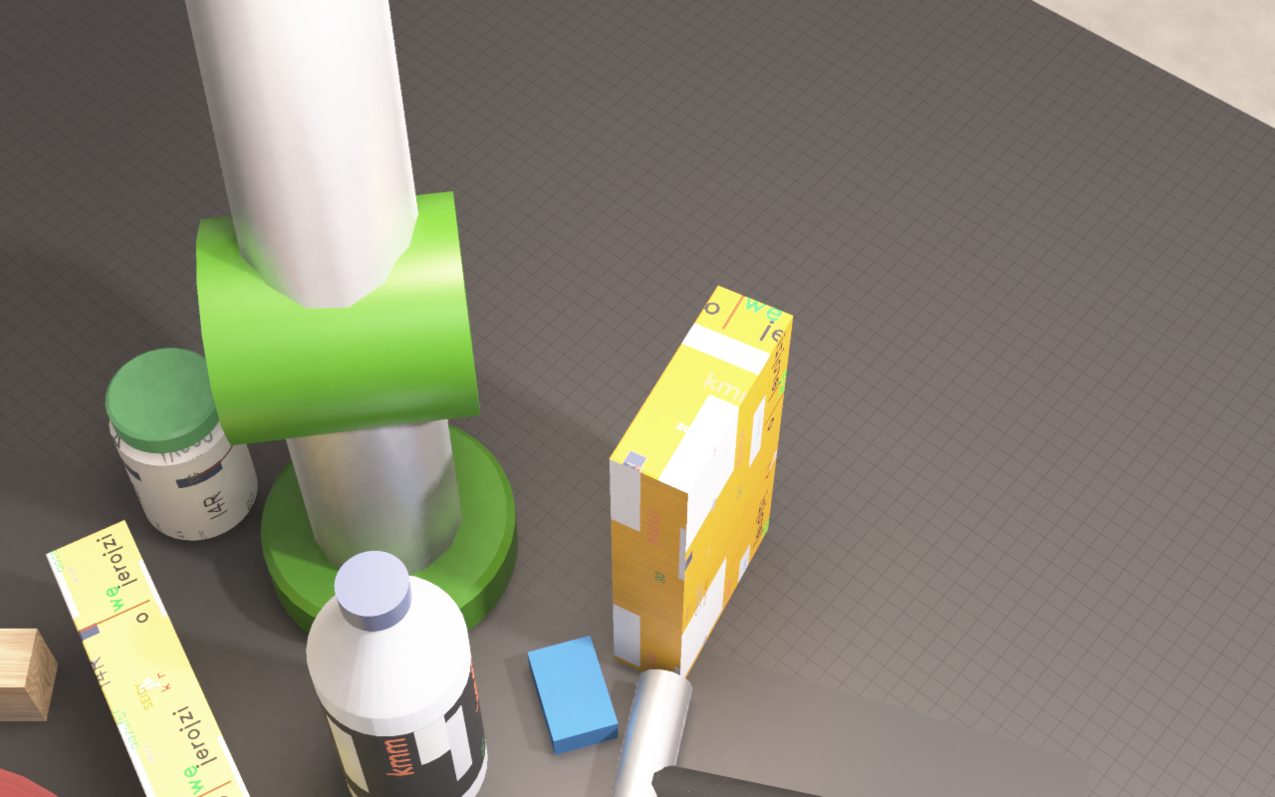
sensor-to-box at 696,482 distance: 29.0 inches
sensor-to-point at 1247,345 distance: 39.6 inches
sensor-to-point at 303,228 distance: 27.3 inches
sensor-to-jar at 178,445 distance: 33.8 inches
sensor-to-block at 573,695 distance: 34.0 inches
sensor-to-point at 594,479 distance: 37.6 inches
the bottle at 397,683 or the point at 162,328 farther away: The point at 162,328
